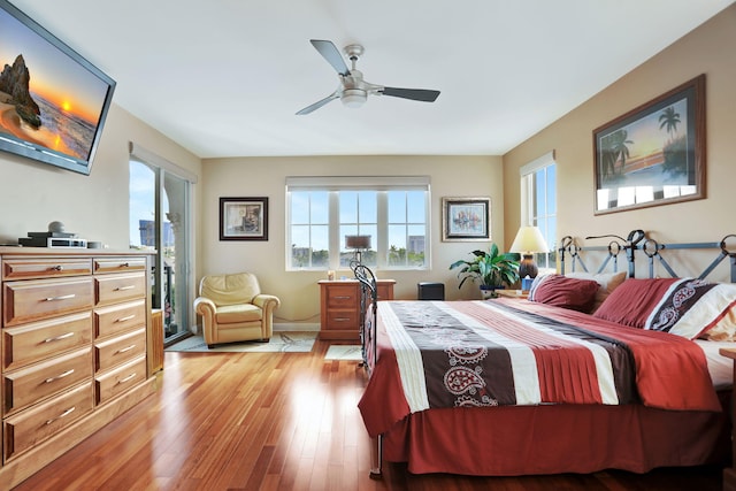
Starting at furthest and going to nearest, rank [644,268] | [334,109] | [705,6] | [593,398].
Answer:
[334,109], [644,268], [705,6], [593,398]

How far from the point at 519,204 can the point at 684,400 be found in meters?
3.47

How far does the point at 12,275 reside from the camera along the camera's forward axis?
1.82m

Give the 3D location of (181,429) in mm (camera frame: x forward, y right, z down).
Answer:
(2373, -1230, 1211)

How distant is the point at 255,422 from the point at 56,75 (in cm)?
268

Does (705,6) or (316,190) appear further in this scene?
(316,190)

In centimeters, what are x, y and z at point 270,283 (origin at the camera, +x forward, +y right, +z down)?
(542, -146, 57)

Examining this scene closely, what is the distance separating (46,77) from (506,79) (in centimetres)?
335

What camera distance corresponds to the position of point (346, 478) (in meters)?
1.84

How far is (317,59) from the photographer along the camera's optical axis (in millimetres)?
2686

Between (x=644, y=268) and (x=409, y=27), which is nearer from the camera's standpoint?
(x=409, y=27)

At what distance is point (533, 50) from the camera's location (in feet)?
8.48

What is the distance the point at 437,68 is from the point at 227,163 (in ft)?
12.2

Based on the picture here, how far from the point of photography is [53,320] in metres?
2.06

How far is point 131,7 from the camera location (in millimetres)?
2098

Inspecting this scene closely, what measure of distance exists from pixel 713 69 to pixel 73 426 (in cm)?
450

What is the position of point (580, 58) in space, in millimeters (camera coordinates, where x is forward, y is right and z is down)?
(2695, 1586, -1401)

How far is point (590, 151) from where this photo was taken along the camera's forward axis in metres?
3.41

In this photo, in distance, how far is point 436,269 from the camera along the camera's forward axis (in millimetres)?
5441

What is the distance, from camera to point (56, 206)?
2.75 metres

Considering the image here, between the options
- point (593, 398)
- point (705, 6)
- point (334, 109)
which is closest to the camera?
point (593, 398)

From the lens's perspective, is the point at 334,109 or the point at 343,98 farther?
the point at 334,109

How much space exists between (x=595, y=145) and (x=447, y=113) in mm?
1418
